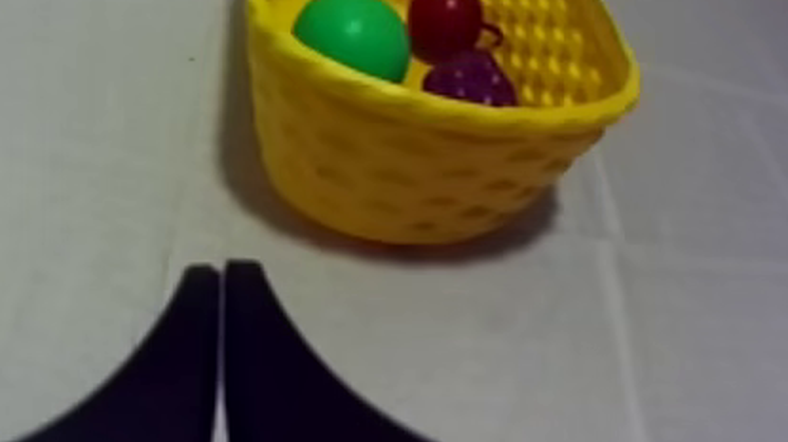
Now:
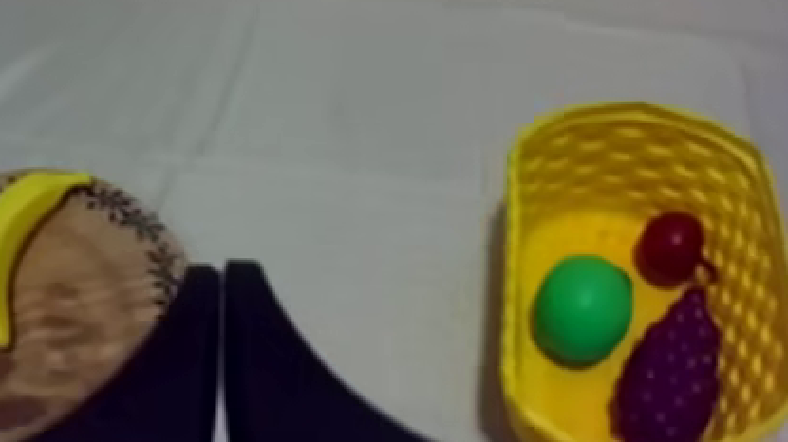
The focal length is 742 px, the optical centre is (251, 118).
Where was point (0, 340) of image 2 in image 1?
out of view
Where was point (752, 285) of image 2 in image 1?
[548, 33]
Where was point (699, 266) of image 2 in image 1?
[483, 30]
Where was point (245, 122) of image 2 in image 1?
out of view
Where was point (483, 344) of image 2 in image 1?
[222, 96]
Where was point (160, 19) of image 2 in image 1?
out of view
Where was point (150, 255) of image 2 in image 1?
out of view
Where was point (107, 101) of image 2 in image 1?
out of view
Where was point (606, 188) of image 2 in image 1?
out of view
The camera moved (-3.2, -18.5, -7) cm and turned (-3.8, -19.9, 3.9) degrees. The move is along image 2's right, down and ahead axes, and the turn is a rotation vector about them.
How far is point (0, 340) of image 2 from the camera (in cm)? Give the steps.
Match in image 1: out of view, so can't triangulate
Estimated depth ≈ 47.0 cm
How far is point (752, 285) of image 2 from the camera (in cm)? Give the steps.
Match in image 1: (548, 33)
Lens distortion: too large to triangulate
Estimated depth ≈ 36.4 cm
